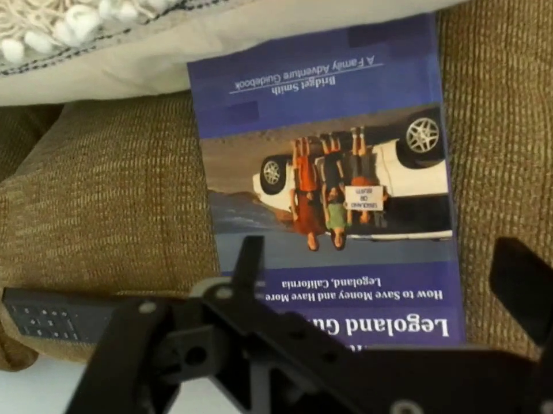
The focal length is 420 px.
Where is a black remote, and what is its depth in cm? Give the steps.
Location: (53, 318)
Opposite edges: (63, 340), (67, 293)
Apparent size = sqrt((67 - 63)**2 + (340 - 293)**2) = 47 px
Physical size ~ 4.0 cm
Distance from the camera = focal length * physical size / apparent size = 420 * 4.0 / 47 = 35.7 cm
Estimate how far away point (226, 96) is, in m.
0.277
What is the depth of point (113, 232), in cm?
32.8
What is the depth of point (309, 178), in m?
0.272
